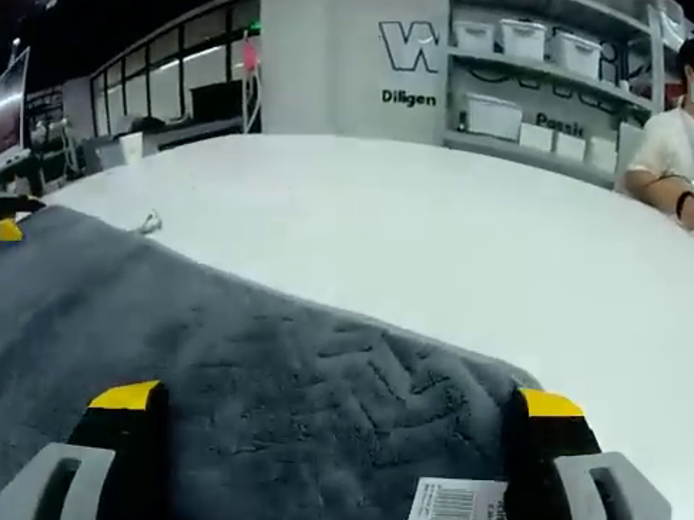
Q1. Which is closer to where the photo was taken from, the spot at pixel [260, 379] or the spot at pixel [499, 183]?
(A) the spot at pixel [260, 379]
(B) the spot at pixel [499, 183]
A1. A

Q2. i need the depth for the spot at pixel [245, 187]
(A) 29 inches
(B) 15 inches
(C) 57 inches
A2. B

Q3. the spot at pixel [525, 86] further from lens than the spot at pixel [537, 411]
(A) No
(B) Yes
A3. B

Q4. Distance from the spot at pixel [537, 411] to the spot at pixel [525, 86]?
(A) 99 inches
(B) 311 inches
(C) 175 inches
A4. A

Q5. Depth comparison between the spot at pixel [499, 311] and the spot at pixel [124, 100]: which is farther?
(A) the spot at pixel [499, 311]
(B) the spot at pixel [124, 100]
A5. B

